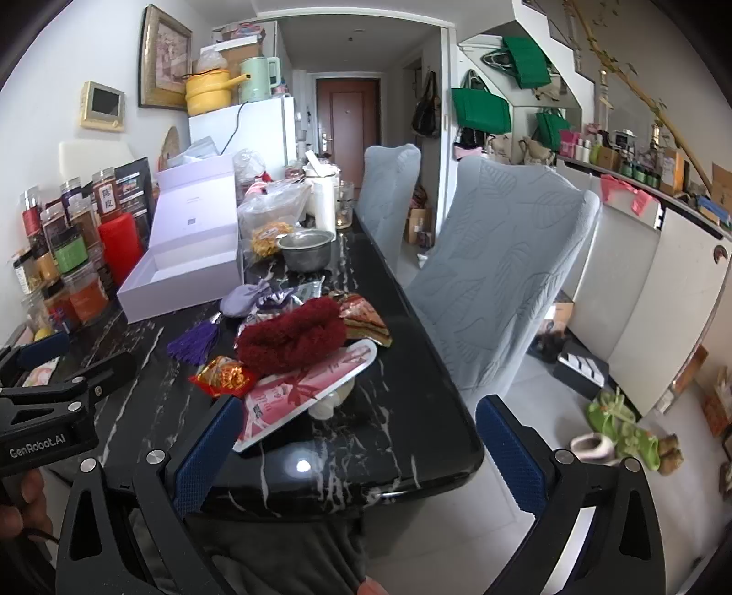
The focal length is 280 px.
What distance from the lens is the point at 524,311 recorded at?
1.402 feet

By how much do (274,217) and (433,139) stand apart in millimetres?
2036

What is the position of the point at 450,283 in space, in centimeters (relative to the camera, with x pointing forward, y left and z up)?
(63.2, -21.1, 6.6)

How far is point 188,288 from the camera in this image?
1.235ft

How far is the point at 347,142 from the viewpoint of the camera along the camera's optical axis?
3.519 meters

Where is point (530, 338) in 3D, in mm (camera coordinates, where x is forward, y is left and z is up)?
(444, -310, -48)

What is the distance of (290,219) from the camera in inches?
21.68

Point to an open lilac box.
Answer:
(182, 270)

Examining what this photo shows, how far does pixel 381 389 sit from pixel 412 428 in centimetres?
5.1

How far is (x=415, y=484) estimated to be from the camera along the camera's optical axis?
186 mm

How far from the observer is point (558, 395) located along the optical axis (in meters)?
1.058

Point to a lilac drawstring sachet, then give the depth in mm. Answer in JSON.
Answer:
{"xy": [240, 300], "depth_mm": 346}

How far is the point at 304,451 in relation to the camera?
208 millimetres

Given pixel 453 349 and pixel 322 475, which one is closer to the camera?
pixel 322 475

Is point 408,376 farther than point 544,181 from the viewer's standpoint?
No

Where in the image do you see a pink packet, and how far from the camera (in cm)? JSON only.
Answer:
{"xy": [298, 393], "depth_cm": 21.9}

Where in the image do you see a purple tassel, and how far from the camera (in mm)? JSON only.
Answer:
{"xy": [195, 343], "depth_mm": 309}

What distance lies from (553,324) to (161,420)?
1.677 metres

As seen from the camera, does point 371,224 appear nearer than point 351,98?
Yes

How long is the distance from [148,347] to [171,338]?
0.128ft

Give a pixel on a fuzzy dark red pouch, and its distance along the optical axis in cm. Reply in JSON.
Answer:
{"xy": [290, 338], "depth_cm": 23.9}

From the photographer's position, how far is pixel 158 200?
55.7 cm
